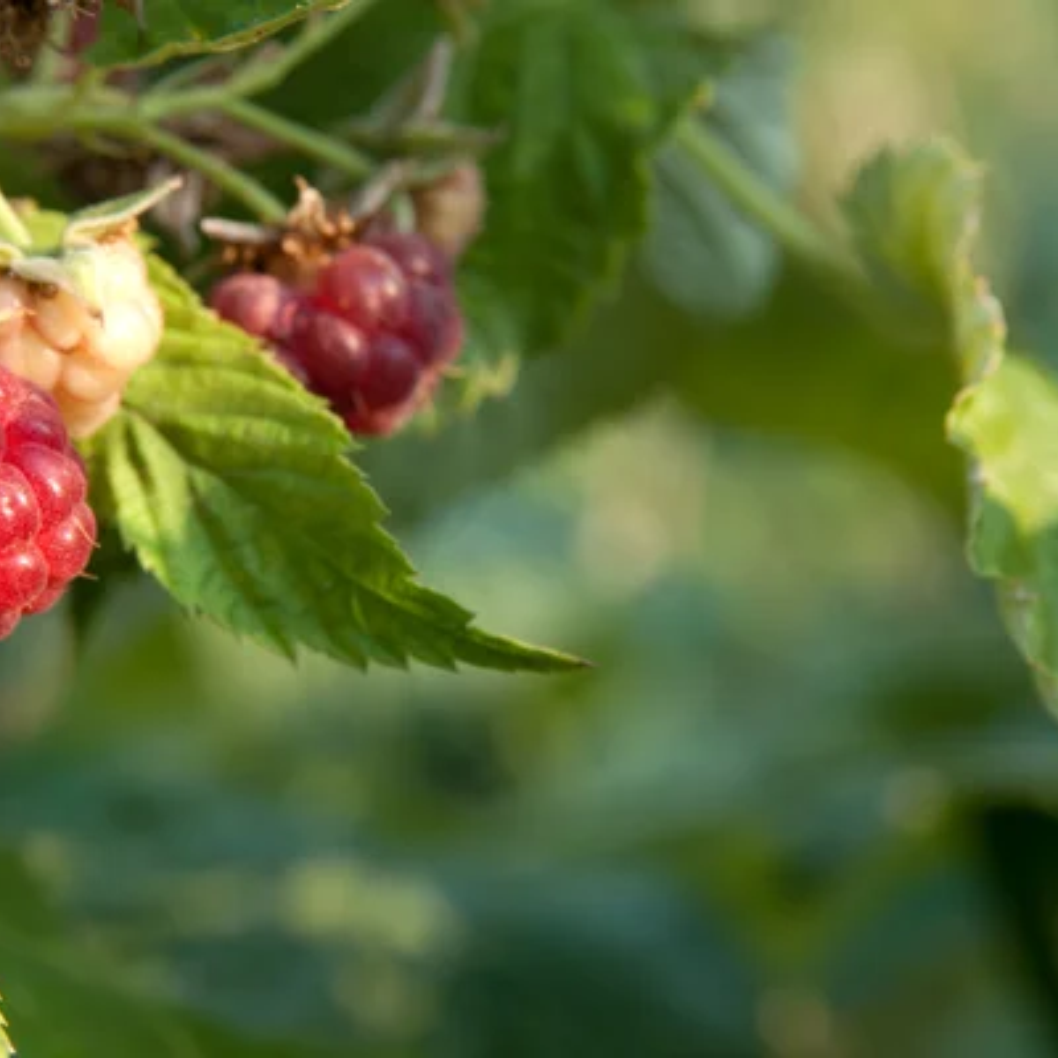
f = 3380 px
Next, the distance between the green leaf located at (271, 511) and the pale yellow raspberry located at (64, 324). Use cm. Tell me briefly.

I'd say 2.3 cm.

